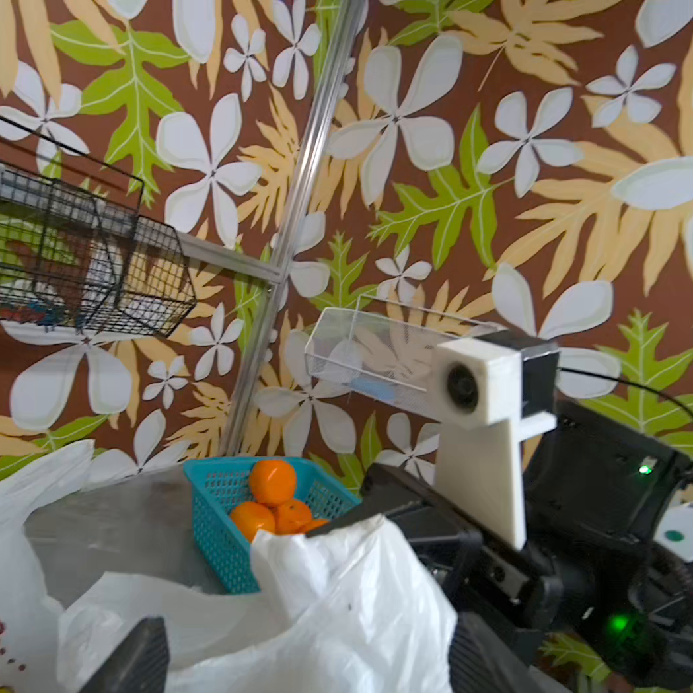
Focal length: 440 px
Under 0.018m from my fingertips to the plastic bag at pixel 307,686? no
